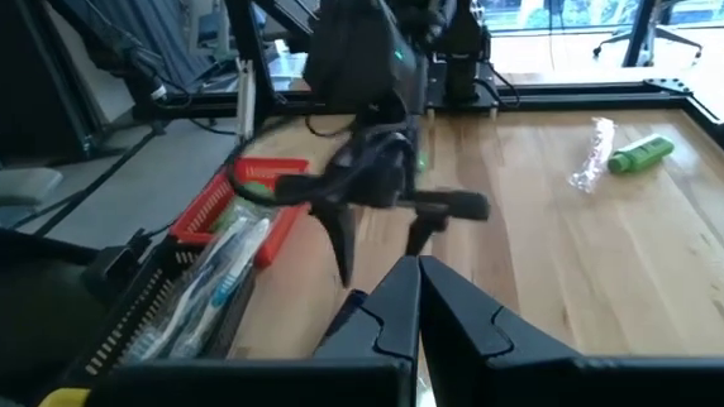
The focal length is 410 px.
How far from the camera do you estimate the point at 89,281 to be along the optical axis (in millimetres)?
416

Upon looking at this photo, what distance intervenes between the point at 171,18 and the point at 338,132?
2.675 meters

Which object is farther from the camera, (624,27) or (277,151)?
(624,27)

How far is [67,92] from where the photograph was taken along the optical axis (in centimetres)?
248.6

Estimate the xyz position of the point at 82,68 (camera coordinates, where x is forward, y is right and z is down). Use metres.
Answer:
(2.652, -1.758, -0.851)

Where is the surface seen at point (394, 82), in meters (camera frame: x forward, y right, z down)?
(0.266, 0.021, -0.079)

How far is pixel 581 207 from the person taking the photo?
0.491 meters

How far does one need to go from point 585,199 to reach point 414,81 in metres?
0.318

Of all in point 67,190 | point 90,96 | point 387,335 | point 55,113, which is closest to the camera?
point 387,335

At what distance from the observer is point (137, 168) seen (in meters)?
2.385

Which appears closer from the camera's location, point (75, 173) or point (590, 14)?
point (75, 173)

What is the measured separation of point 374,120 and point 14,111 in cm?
295.8

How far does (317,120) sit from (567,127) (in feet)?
1.403

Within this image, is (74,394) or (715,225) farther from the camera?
(715,225)

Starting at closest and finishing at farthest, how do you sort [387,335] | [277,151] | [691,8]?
[387,335]
[277,151]
[691,8]

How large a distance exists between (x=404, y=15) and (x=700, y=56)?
11.543ft

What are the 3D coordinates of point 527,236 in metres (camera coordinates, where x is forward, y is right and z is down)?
(0.463, 0.191, 0.039)

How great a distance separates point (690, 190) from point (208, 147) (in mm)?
2423

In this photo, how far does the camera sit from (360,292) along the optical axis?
0.400 meters

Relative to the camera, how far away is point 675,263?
0.406 meters

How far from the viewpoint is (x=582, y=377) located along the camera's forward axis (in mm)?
34

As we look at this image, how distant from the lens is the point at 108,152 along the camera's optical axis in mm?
2615

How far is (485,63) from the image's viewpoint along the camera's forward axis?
704 mm
